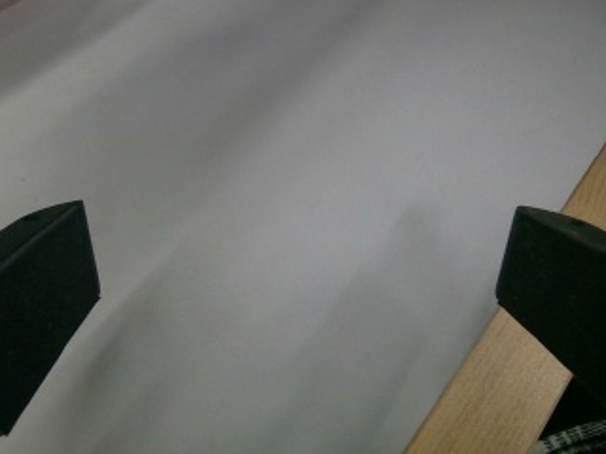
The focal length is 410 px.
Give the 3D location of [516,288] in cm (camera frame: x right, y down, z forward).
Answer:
(4.4, 1.3, 8.8)

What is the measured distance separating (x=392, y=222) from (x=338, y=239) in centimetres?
1.8

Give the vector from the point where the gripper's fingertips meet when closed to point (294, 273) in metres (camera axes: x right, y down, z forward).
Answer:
(-0.003, 0.007, 0.004)

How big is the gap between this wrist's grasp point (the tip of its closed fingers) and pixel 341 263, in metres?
0.013

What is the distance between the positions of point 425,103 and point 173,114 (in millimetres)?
89

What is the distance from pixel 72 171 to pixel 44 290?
0.225ft

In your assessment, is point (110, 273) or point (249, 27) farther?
point (249, 27)

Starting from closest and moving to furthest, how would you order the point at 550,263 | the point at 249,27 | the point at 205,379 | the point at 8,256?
the point at 8,256 < the point at 550,263 < the point at 205,379 < the point at 249,27

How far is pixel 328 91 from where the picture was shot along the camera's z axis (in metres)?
0.147

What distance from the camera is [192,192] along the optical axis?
0.124 m

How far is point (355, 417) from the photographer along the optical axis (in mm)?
103

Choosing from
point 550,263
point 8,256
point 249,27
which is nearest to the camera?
point 8,256

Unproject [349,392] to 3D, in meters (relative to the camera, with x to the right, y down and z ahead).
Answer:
(0.012, 0.042, 0.105)

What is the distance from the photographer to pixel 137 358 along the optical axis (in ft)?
0.335

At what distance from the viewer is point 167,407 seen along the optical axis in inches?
3.87

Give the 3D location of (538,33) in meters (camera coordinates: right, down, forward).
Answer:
(0.094, -0.078, 0.173)

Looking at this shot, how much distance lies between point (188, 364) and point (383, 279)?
5.8 centimetres

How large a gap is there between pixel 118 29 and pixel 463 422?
0.562 ft

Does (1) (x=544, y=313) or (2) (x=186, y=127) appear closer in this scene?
(1) (x=544, y=313)

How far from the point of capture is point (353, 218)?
0.127m

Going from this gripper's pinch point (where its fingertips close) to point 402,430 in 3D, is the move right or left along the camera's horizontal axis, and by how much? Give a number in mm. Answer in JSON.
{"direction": "right", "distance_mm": 24}

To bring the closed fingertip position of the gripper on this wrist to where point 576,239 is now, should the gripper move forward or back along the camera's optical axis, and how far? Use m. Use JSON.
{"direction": "back", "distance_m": 0.038}

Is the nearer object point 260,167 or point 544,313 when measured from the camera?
point 544,313

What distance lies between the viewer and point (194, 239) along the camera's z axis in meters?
0.118

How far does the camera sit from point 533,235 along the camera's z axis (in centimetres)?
8.4

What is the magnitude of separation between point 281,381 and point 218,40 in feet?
0.401

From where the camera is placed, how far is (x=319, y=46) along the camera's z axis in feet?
0.510
